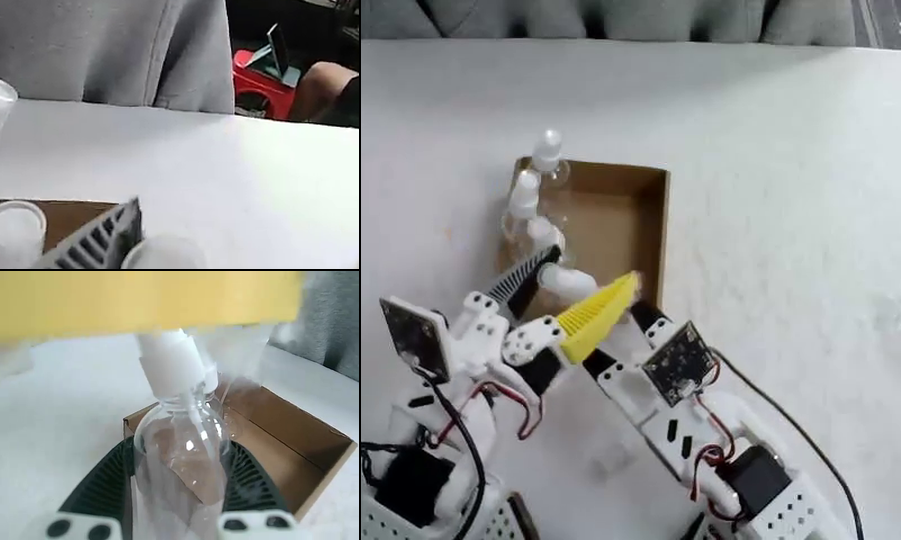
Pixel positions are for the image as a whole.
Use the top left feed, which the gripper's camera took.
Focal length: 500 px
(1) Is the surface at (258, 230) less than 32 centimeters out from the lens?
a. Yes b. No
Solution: b
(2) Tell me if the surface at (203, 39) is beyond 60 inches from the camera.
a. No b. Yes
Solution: a
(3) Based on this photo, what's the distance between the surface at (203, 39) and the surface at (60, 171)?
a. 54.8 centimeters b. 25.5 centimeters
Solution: b
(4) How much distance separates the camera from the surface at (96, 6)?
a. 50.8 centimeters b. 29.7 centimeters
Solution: a
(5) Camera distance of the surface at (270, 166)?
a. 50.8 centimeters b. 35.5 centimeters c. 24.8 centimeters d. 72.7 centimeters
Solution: a
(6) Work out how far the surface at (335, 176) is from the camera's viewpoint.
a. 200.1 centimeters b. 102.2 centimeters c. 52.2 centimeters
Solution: c
